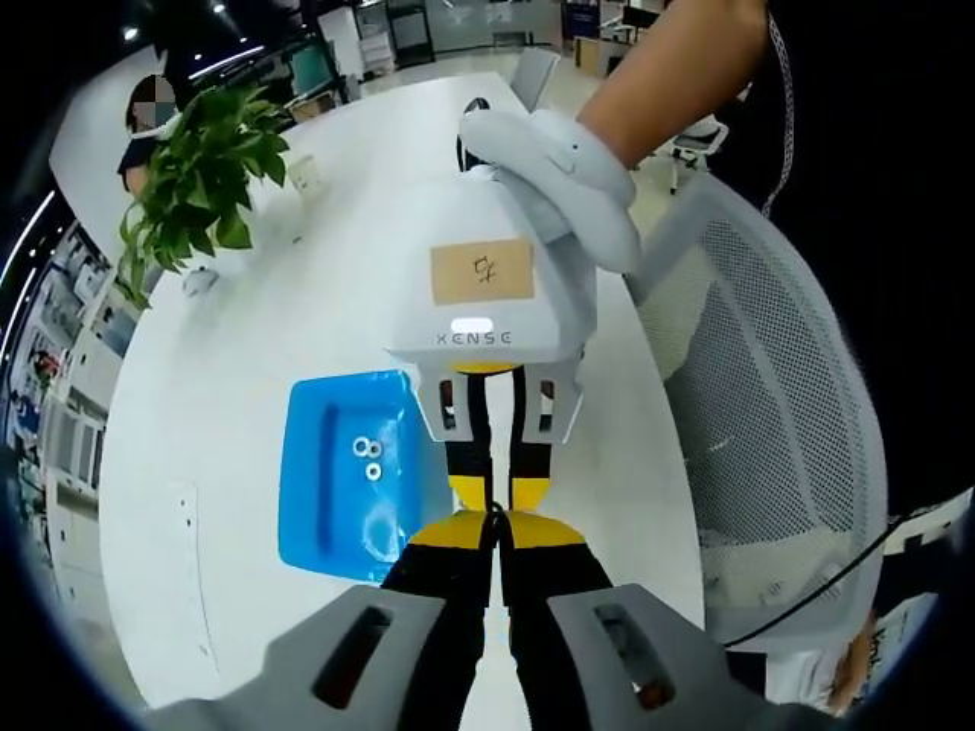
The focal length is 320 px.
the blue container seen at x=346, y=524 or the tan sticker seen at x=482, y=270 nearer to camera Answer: The tan sticker is in front.
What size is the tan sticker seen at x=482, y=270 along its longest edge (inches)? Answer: 1.0 in or so.
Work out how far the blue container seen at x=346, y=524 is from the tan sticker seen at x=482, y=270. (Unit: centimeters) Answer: About 27.3 cm, straight-line.
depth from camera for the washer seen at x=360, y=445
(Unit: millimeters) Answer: Estimated at 281 mm.
